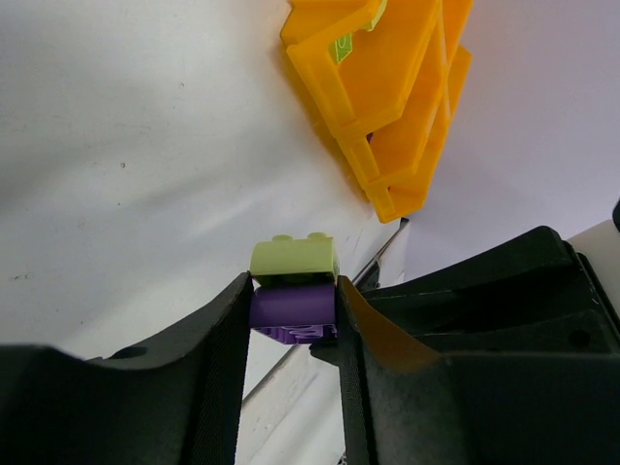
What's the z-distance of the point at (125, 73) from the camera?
About 8.0 inches.
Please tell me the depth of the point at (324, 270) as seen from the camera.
It's roughly 5.3 inches from the lens.
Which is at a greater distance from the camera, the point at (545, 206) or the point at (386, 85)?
Probably the point at (545, 206).
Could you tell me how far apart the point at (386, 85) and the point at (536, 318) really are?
It's about 11.2 inches.
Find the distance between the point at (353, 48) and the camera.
It's about 16.0 inches away.
